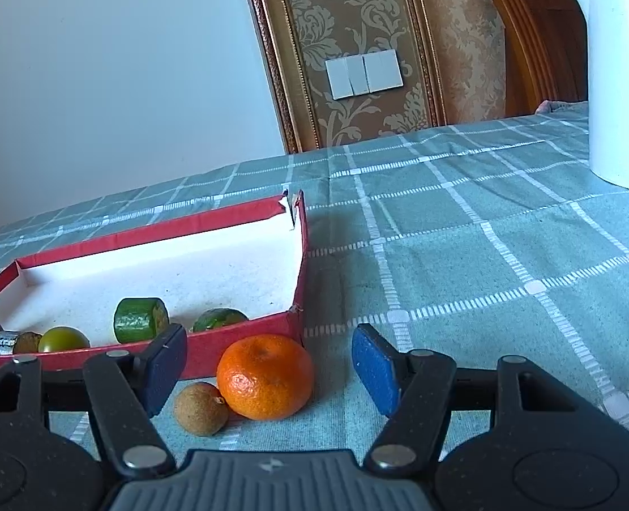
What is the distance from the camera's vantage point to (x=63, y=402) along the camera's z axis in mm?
78

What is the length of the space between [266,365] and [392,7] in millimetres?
902

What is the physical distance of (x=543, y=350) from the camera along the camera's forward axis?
18.8cm

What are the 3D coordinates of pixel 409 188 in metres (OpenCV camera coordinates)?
(0.099, -0.068, 0.428)

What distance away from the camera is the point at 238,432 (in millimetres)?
182

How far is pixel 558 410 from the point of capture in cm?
7.2

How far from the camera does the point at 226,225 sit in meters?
0.379

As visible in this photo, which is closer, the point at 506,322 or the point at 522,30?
the point at 506,322

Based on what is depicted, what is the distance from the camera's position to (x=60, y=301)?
13.12 inches

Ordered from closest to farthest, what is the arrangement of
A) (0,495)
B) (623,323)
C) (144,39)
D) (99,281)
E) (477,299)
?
(0,495)
(623,323)
(477,299)
(99,281)
(144,39)

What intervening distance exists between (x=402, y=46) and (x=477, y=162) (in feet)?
1.777

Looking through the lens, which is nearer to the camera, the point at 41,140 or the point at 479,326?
the point at 479,326

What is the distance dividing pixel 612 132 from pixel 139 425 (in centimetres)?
43.2

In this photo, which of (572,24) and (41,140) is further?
(572,24)

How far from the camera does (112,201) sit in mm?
653

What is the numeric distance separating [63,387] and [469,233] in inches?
11.63

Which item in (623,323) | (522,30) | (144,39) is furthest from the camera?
(522,30)

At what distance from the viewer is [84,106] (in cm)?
79.3

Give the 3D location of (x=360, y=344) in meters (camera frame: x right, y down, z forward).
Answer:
(0.014, 0.027, 0.125)

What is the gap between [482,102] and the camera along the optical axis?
1013 mm

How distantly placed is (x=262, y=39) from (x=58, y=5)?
1.589ft

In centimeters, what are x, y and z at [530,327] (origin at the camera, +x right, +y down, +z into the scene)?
(11.7, 3.9, 20.5)

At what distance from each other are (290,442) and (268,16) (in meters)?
0.817
